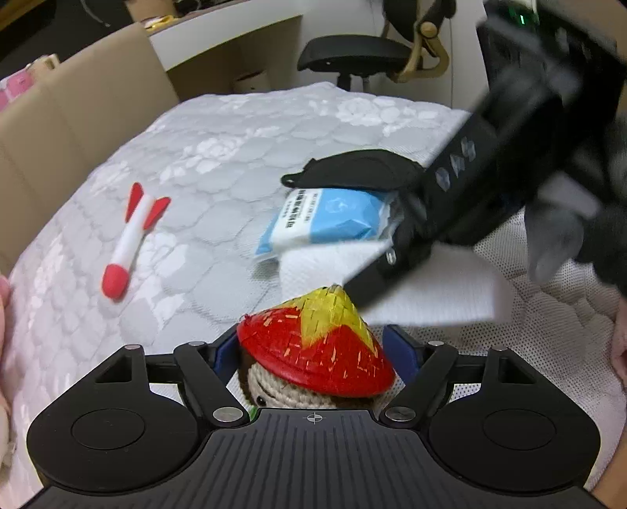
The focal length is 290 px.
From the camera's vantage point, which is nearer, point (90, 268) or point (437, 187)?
point (437, 187)

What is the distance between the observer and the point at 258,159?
1.281 feet

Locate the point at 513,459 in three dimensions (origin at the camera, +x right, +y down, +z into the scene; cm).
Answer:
(4.1, 4.1, 3.9)

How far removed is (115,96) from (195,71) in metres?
0.86

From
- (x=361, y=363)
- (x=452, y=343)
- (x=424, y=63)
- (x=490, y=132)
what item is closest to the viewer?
(x=490, y=132)

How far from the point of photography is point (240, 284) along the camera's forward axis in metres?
0.27

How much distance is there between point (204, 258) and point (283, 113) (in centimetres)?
32.0

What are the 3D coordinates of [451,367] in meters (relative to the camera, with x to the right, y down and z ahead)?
(0.043, 0.034, 0.081)

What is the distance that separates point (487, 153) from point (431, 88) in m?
1.38

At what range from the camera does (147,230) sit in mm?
344

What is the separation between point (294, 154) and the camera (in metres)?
0.38

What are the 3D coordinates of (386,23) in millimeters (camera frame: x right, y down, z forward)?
(310, -1012, 923)

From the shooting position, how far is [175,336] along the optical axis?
24.4 centimetres

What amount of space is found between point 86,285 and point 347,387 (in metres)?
0.39

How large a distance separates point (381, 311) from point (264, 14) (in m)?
1.36

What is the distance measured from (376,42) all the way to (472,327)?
1056 millimetres

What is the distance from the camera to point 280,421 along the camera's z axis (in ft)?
0.20

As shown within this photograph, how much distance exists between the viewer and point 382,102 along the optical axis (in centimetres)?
43.3

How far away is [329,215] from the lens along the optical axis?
0.765ft

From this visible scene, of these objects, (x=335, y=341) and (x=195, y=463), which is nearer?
(x=195, y=463)

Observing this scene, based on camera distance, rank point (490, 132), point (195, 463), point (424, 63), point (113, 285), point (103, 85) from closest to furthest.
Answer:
1. point (195, 463)
2. point (490, 132)
3. point (113, 285)
4. point (103, 85)
5. point (424, 63)

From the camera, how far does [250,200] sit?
13.37 inches

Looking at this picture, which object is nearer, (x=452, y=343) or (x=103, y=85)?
(x=452, y=343)
